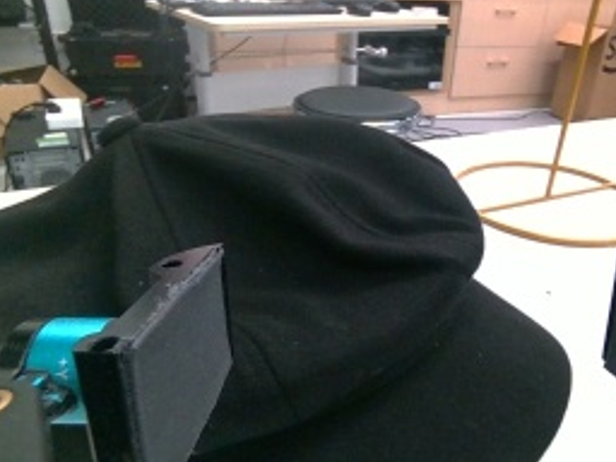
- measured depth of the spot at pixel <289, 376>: 0.179 metres.
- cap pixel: <316, 289>
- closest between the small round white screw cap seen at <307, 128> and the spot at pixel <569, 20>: No small round white screw cap in this image.
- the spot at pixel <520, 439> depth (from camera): 0.194 metres.
